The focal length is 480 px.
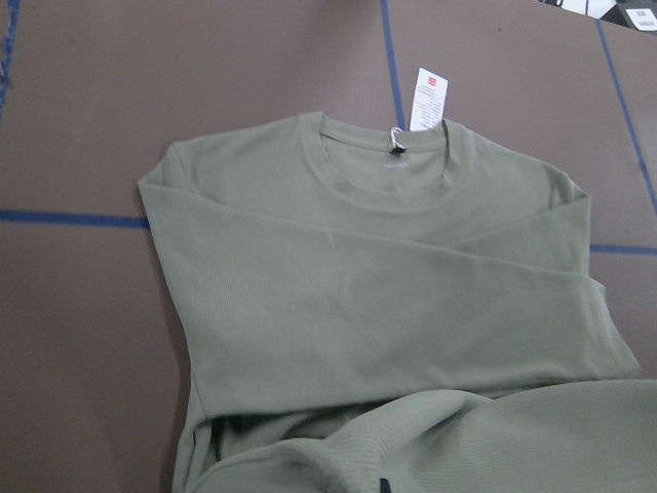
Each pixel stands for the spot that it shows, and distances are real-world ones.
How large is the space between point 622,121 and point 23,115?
76.8 cm

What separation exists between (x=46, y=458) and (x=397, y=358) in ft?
0.971

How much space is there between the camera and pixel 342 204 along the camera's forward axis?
49.0 cm

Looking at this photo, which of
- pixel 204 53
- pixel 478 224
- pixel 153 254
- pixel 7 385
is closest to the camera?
pixel 7 385

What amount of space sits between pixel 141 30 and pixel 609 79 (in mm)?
672

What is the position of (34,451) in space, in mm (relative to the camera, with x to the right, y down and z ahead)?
(-211, 144, 339)

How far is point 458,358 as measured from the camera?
48.0 cm

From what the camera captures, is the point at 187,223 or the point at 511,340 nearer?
the point at 187,223

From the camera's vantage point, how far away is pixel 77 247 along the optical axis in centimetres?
39.4

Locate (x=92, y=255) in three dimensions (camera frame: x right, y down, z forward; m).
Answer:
(-0.196, 0.005, 0.396)

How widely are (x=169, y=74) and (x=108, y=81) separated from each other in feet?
0.189

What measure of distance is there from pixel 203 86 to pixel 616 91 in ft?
2.051

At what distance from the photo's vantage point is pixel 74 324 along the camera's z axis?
37.5 cm

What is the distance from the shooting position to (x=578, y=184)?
635 millimetres

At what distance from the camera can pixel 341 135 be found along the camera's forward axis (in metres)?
0.521

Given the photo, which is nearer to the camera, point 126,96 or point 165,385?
point 165,385

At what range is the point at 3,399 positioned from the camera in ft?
1.126

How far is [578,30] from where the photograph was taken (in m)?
0.748

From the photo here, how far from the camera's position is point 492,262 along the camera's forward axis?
530mm

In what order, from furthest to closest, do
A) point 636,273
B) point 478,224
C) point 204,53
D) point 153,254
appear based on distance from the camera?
point 636,273 → point 478,224 → point 204,53 → point 153,254

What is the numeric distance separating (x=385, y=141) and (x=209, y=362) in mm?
304

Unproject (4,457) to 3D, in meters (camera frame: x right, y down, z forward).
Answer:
(-0.227, 0.146, 0.332)
